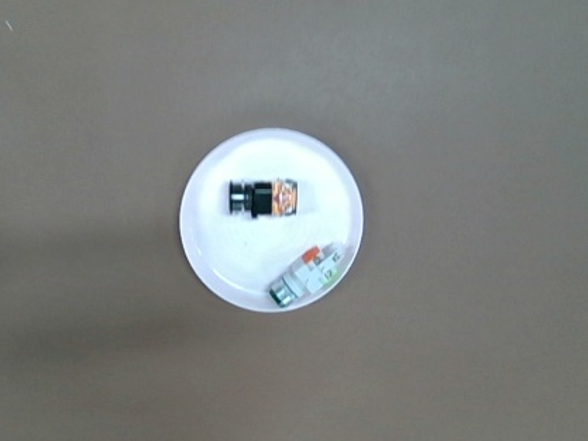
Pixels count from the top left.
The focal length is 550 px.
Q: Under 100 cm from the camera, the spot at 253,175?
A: yes
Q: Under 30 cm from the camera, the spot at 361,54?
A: no
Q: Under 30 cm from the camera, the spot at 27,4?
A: no
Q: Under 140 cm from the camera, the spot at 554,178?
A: yes
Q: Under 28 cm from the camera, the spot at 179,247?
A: no
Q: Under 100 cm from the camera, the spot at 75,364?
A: yes
